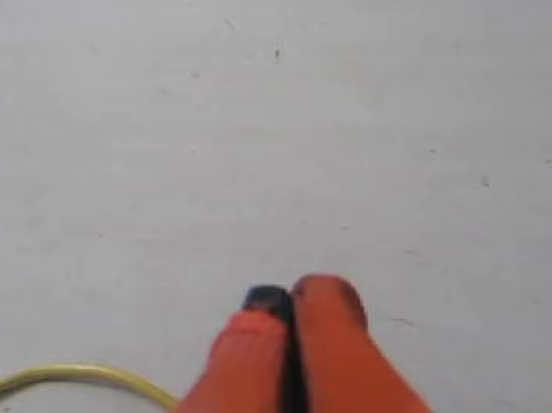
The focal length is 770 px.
<question>What depth would a depth sensor at the camera report for point (30, 338)?
(A) 29.8 inches
(B) 13.8 inches
(C) 64.3 inches
(D) 138.7 inches</question>
<answer>B</answer>
<question>What depth would a depth sensor at the camera report for point (208, 305)?
(A) 49.2 inches
(B) 32.4 inches
(C) 21.4 inches
(D) 14.1 inches</question>
<answer>D</answer>
<question>What depth would a depth sensor at the camera report for point (370, 379)?
(A) 3.5 inches
(B) 2.3 inches</question>
<answer>A</answer>
<question>What depth would a depth sensor at the camera report for point (22, 283)?
(A) 25.5 inches
(B) 14.9 inches
(C) 8.6 inches
(D) 43.8 inches</question>
<answer>B</answer>
<question>What depth would a depth sensor at the camera report for point (249, 285)?
(A) 14.4 inches
(B) 7.0 inches</question>
<answer>A</answer>
<question>What depth would a depth sensor at the camera report for point (85, 201)?
(A) 3.8 inches
(B) 7.9 inches
(C) 16.6 inches
(D) 34.9 inches</question>
<answer>C</answer>
<question>How far off is point (508, 358) from whoever took this picture?
(A) 12.7 inches
(B) 78.8 inches
(C) 42.9 inches
(D) 23.4 inches</question>
<answer>A</answer>
